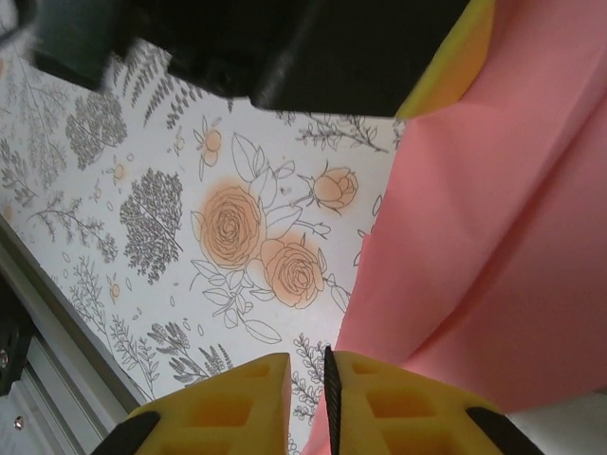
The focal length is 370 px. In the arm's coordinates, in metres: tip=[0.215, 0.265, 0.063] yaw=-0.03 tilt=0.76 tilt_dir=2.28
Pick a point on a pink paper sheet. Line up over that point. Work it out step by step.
Pink paper sheet: pixel (479, 294)
Where the gripper would land: (380, 336)
Gap right in the picture ≈ 0.034 m
Gap up in the picture ≈ 0.016 m
Picture right, in the arm's axes = (cos(yaw), sin(yaw)) = (cos(-0.03), sin(-0.03)) = (1.000, -0.030)
Picture up, in the arm's axes = (-sin(yaw), cos(yaw)) = (0.030, 1.000)
Move = gap right · picture right + gap up · picture up = 0.034 · (1.000, -0.030) + 0.016 · (0.030, 1.000) = (0.034, 0.015) m
Target = tip + move = (0.215, 0.265) + (0.034, 0.015) = (0.249, 0.280) m
Distance to move = √(0.034² + 0.015²) = 0.037 m
Lined up to begin with (within 0.02 m)? 0.037 ≥ 0.02, so no
